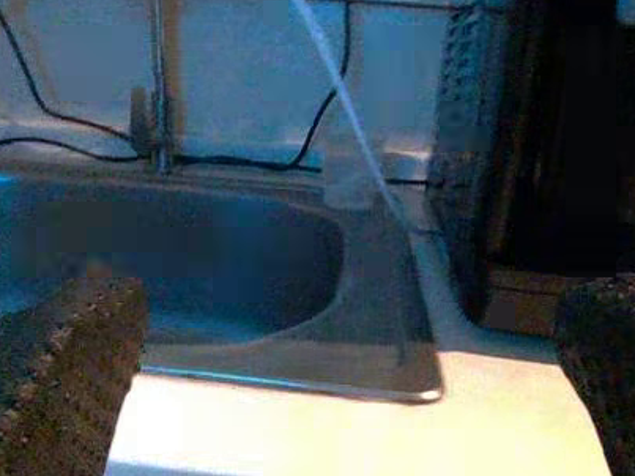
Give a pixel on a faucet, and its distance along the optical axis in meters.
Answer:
[155,33], 0.651 meters

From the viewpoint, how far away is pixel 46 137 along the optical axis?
751mm

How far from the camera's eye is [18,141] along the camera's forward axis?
2.477 feet

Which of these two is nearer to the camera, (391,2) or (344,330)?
(344,330)

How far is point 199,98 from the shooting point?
0.73m

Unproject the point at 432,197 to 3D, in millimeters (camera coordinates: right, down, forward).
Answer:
(101, -36, 559)

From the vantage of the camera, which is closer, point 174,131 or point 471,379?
point 471,379

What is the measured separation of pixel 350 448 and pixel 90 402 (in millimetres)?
200

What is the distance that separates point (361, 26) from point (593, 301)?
628 millimetres

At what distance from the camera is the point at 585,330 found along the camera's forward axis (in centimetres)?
9.4

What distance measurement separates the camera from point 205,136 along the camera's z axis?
746 mm

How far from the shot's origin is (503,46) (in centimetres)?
34.2

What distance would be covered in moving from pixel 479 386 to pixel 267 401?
0.11 metres

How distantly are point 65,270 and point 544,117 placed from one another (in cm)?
53.3

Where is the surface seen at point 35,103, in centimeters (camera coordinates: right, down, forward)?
(-33.6, -16.1, 74.7)

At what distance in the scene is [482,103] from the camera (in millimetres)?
380

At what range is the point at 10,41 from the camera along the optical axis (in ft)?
2.35

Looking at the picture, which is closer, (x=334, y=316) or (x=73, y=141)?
(x=334, y=316)
